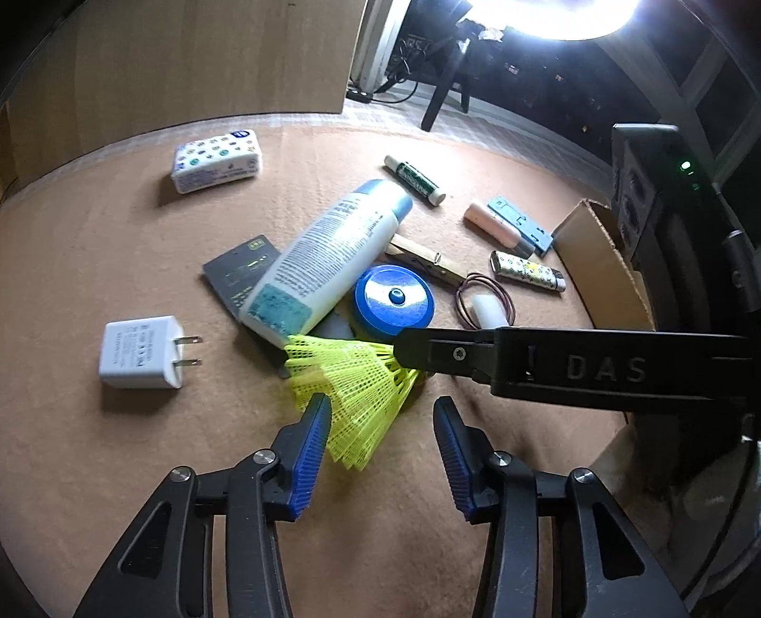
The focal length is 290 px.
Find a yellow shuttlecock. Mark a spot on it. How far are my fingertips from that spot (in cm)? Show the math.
Where the fingertips would meet: at (381, 401), depth ≈ 13.1 cm
Yellow shuttlecock: at (355, 388), depth ≈ 12.0 cm
Ahead = object depth - fingertip depth = 12.0 - 13.1 = -1.1 cm
Right of the fingertips ≈ -1.1 cm
Down from the fingertips ≈ -0.8 cm
Total distance = √(ahead² + right² + down²) = √((-1.1)² + (-1.1)² + (-0.8)²) = 1.7 cm
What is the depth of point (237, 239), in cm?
17.7
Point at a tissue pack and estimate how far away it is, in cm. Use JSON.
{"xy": [217, 159], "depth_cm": 17.3}
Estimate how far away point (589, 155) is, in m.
0.56
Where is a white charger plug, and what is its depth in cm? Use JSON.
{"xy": [140, 352], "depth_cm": 10.9}
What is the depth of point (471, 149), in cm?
32.7
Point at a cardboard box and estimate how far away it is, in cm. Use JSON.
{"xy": [599, 266], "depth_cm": 21.5}
